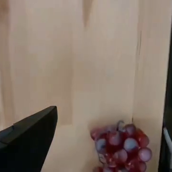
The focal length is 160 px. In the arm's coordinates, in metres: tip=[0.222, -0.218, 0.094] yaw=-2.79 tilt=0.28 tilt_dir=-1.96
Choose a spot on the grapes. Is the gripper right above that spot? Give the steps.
Grapes: pixel (120, 148)
Spot straight below the gripper: (91, 89)
Error right in the image ~ 0.030 m
Error up in the image ~ -0.071 m
Image right, in the arm's axes = (cos(yaw), sin(yaw)) = (cos(-2.79), sin(-2.79)) = (-0.939, -0.344)
Image up, in the arm's axes = (-sin(yaw), cos(yaw)) = (0.344, -0.939)
Move = error right * image right + error up * image up = 0.030 * (-0.939, -0.344) + (-0.071) * (0.344, -0.939) = (-0.053, 0.056) m
Goal = tip + move = (0.222, -0.218) + (-0.053, 0.056) = (0.169, -0.162) m
Length of the move = sqrt((-0.053)**2 + 0.056**2) = 0.077 m
Lined up (within 0.02 m)? 0.077 >= 0.02, so no
